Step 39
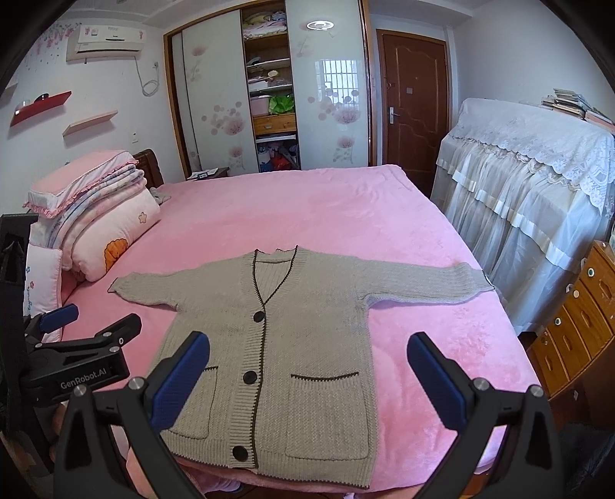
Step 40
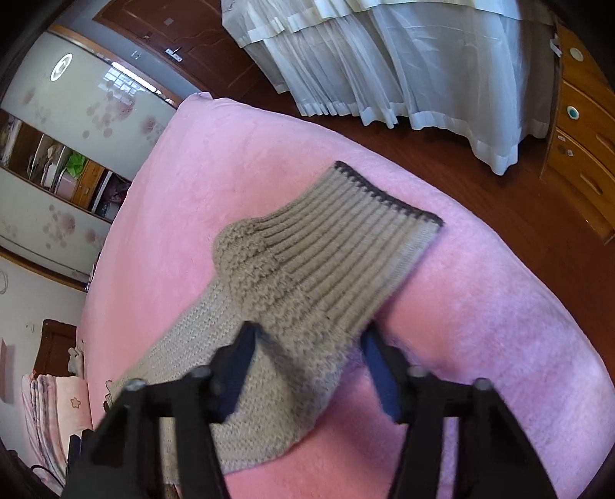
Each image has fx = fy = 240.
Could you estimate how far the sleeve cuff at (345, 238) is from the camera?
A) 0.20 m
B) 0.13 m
B)
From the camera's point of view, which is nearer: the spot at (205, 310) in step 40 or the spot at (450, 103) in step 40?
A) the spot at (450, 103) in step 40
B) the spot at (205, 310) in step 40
B)
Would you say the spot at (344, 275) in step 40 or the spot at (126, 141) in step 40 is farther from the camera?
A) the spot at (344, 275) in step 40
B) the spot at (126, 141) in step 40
B)
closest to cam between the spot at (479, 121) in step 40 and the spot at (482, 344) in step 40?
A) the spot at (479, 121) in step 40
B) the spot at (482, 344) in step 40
B)
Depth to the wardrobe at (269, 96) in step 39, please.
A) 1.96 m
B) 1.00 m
A)
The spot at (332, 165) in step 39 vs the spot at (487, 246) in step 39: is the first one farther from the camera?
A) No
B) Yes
B)
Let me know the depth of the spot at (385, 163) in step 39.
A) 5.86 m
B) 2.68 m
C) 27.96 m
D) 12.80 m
B)
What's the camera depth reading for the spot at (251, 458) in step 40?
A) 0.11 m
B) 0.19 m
A)
